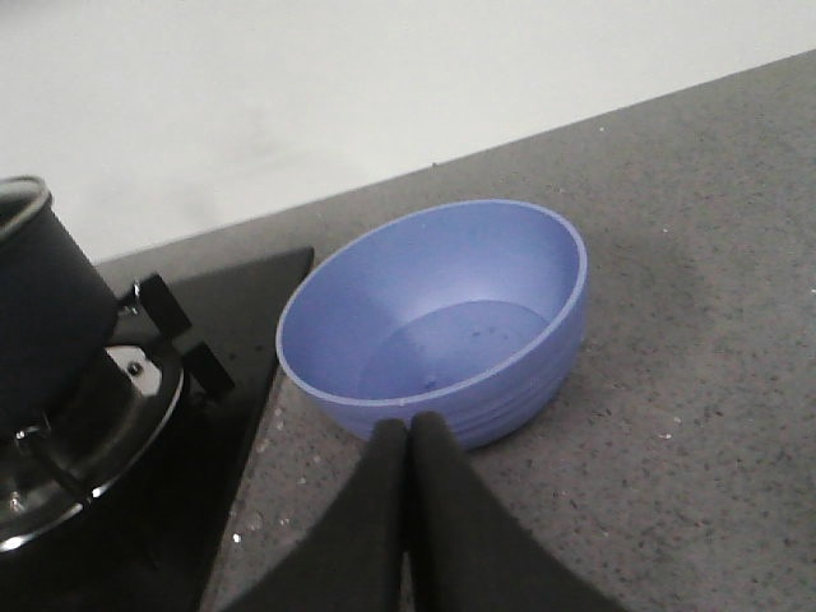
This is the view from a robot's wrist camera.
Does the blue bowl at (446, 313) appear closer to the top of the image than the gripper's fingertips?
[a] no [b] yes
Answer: b
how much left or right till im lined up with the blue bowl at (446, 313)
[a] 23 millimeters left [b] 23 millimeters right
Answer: b
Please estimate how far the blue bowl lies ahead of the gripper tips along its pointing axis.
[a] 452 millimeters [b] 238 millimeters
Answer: b
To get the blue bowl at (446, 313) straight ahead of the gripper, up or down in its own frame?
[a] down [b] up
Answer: a
